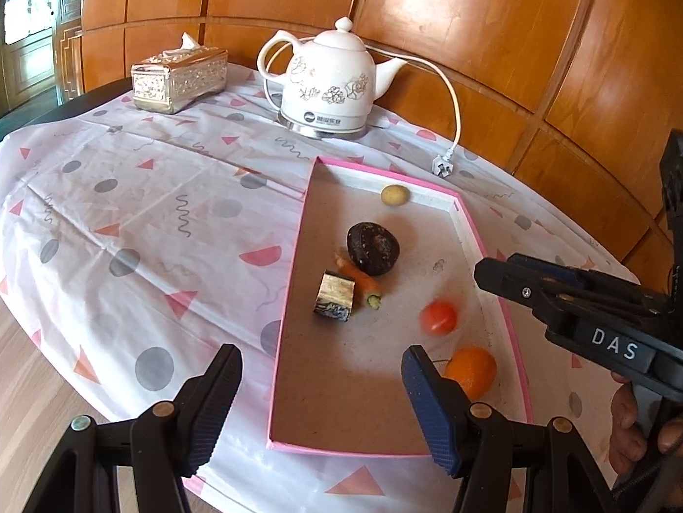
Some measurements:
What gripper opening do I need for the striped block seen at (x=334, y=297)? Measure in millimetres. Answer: 25 millimetres, roughly.
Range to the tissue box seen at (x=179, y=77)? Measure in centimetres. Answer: Estimated at 40 centimetres.
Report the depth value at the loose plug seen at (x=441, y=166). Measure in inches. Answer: Roughly 17 inches from the viewpoint.
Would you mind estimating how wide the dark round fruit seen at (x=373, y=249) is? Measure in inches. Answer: 2 inches
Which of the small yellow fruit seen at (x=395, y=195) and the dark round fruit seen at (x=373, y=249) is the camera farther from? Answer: The small yellow fruit is the farther one.
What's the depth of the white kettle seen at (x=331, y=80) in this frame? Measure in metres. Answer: 0.37 metres from the camera.
